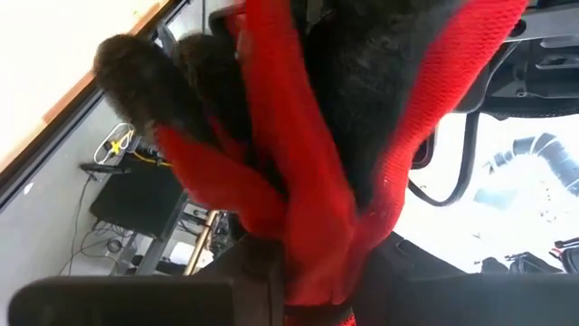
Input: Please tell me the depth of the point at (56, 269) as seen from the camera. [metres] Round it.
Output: 2.1 meters.
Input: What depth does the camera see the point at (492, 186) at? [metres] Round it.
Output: 2.2 meters.
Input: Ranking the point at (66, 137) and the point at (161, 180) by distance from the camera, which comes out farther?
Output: The point at (161, 180).
